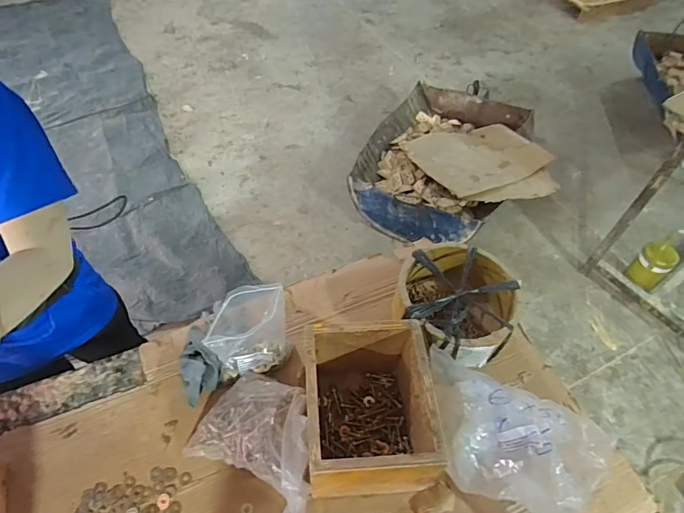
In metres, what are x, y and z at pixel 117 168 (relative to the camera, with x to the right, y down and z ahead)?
(-1.046, -0.408, 2.056)

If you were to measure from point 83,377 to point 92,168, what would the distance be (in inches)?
63.10

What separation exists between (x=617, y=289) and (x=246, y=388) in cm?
157.7

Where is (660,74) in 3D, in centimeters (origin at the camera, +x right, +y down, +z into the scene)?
(152.7, -87.3, 213.5)

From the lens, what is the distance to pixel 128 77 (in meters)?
2.431

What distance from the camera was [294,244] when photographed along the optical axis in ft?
6.122

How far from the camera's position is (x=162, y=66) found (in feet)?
8.158

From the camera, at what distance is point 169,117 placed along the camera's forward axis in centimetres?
229.3

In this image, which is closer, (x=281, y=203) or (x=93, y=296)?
(x=93, y=296)

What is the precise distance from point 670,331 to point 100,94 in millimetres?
2844

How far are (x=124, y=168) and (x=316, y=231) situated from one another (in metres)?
0.962

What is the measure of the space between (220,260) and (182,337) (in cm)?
101.5

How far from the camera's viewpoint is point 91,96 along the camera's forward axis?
7.745 feet

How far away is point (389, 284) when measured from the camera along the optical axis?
2.973 feet

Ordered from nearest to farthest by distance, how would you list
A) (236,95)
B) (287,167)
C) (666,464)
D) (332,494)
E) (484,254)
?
(332,494)
(484,254)
(666,464)
(287,167)
(236,95)

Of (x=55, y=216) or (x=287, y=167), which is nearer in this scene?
(x=55, y=216)

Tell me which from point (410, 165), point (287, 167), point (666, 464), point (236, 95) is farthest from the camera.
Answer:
point (236, 95)

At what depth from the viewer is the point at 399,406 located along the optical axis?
74.2 centimetres

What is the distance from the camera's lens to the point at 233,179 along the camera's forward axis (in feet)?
6.797

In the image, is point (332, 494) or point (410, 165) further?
point (410, 165)

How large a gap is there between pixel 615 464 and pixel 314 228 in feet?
4.561

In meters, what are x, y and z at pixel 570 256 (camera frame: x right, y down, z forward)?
(0.949, -0.002, 1.856)

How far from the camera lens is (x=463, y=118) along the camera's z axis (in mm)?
2086
